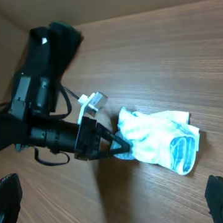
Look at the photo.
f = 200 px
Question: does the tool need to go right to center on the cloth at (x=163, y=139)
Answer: yes

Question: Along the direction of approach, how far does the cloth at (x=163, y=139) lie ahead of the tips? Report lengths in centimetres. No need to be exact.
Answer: 20 centimetres from the fingertips.

